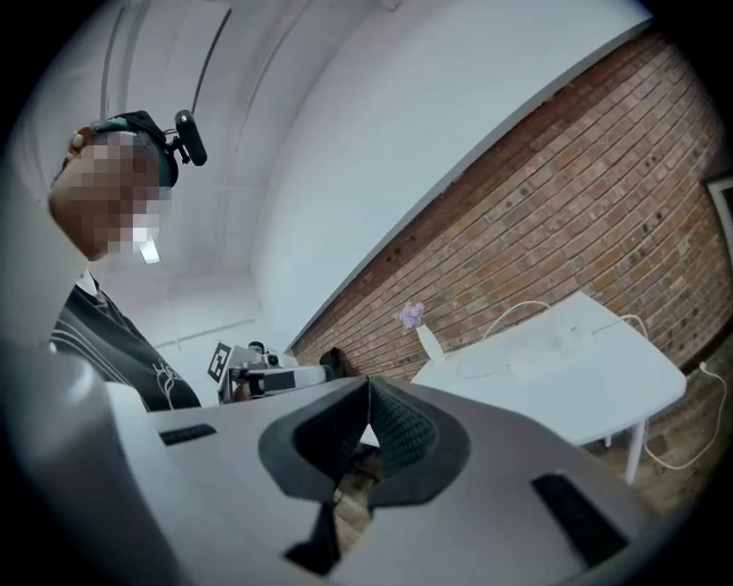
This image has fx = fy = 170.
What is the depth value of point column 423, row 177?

Roughly 0.65 meters.

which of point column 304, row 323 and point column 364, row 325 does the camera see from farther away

Point column 304, row 323, I'd say.

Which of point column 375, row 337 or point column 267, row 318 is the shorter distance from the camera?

Point column 375, row 337, by the look of it.

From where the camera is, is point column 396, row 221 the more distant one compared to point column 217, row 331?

no

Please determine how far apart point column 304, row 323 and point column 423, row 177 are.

I get 1.58 meters.

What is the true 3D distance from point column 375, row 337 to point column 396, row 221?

Somewhere around 0.81 meters.

